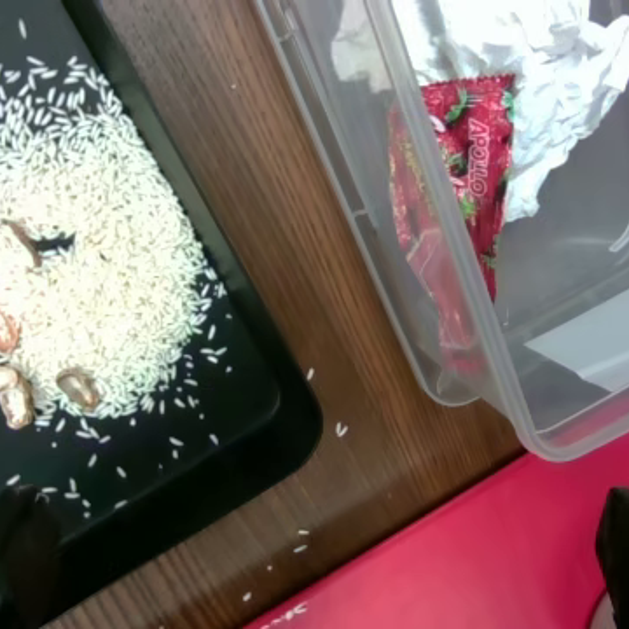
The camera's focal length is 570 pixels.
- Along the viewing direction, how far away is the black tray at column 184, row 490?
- It's about 27.4 cm away.
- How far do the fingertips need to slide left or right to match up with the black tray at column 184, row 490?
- Best guess: 7.0 cm to the left.
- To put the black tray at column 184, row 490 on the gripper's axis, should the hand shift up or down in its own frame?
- It's down in the gripper's frame.
